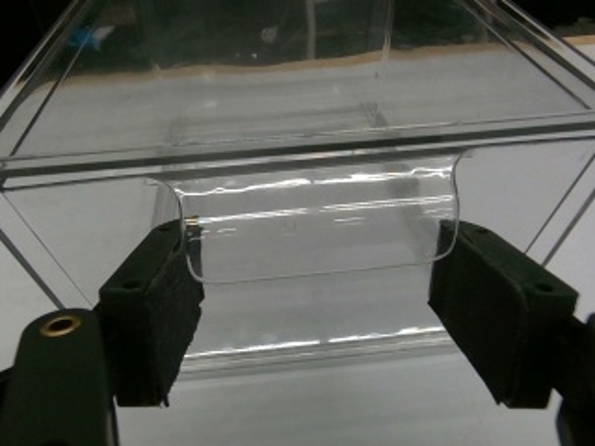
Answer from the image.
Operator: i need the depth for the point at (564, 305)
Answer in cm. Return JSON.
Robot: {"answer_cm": 7.1}
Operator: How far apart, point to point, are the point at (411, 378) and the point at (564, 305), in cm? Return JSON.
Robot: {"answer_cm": 10.9}
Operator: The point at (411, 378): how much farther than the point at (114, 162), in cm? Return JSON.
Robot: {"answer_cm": 8.4}
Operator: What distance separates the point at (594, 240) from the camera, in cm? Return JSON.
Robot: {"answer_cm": 21.6}
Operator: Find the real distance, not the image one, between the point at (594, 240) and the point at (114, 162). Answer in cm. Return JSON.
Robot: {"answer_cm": 23.5}
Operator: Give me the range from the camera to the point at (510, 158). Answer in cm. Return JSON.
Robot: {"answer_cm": 8.1}
